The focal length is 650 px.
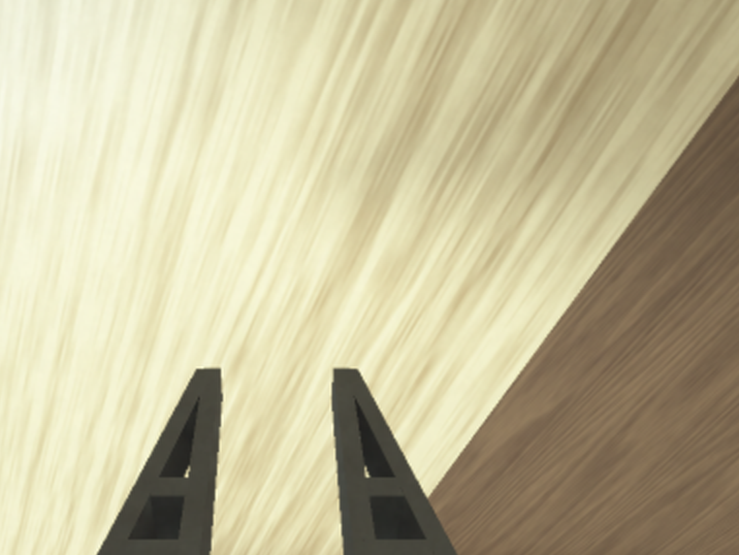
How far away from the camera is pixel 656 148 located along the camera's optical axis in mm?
198

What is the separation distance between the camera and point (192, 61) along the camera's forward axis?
0.554 feet

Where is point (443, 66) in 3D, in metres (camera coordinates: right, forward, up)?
(0.019, 0.177, 0.057)

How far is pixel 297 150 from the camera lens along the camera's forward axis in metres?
0.19

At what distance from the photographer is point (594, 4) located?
0.563 ft

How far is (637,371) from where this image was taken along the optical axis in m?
0.25

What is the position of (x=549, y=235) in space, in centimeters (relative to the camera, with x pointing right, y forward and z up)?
(5.5, 21.3, 1.4)

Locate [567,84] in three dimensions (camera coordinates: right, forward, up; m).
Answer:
(0.053, 0.184, 0.053)

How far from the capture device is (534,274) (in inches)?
8.72

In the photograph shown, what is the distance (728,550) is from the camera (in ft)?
1.04

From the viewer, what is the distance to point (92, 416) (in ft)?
0.80

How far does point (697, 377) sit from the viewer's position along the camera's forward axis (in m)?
0.26
